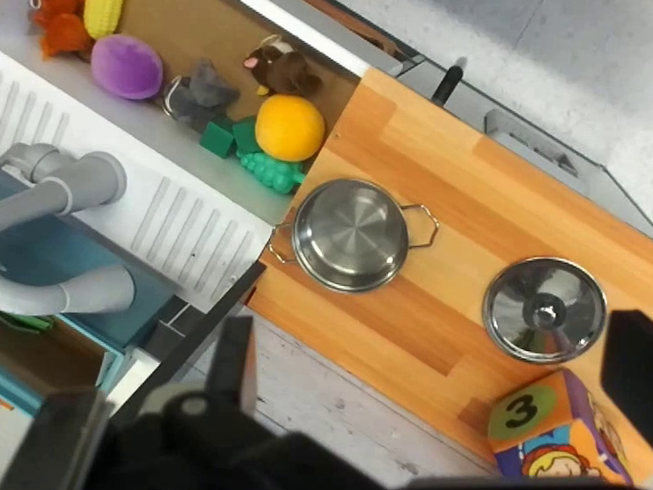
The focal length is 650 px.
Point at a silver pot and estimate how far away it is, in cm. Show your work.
Pixel: (351, 234)
Edge pixels: (297, 211), (404, 261)
Span in the image = √((404 - 297)² + (261 - 211)²) = 118 px
Real span ≈ 10.3 cm
Distance from the camera = focal length · real span / span in the image = 650 · 10.3 / 118 = 56.7 cm
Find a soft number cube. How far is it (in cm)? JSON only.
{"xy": [552, 430], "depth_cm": 49.6}
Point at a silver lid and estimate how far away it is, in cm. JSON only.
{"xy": [545, 311], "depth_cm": 54.3}
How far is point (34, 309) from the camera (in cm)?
44.4
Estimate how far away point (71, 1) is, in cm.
62.0
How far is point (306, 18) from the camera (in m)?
0.55
